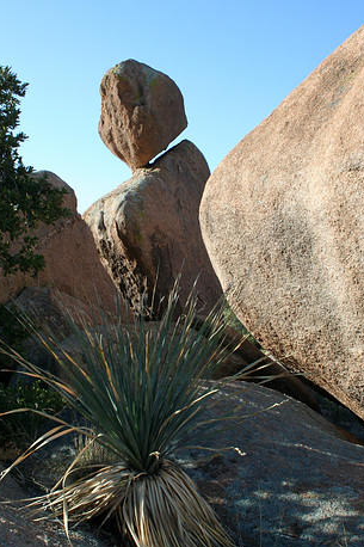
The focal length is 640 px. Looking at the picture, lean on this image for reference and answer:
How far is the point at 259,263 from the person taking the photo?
5660 millimetres

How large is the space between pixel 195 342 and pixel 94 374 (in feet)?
2.17

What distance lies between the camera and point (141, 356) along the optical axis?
3.83 metres

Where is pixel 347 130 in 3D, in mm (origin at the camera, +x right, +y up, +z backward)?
(1279, 1098, -4990)

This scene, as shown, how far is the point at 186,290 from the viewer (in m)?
9.11

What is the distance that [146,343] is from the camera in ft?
13.1

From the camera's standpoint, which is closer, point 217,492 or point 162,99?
point 217,492

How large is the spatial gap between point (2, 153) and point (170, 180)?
4.69m

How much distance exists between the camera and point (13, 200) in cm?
525

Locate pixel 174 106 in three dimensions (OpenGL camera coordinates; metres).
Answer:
(-0.11, 2.63, -10.28)

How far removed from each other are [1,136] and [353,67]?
9.90 ft

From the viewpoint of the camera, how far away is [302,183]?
522cm

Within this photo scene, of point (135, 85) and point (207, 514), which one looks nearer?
point (207, 514)

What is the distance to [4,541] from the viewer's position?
9.69 feet

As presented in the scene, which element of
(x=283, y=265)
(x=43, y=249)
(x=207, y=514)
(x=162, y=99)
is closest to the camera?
(x=207, y=514)

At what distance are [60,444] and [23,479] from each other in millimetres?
481

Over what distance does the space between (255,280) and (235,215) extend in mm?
603

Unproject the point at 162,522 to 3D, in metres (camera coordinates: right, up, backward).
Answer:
(-0.10, -1.32, -3.36)

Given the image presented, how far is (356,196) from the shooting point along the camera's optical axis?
4800 millimetres

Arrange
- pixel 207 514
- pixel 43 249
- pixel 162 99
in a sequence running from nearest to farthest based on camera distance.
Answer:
pixel 207 514, pixel 43 249, pixel 162 99

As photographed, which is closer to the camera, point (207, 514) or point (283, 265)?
point (207, 514)

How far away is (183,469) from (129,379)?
81cm

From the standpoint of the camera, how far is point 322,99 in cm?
561
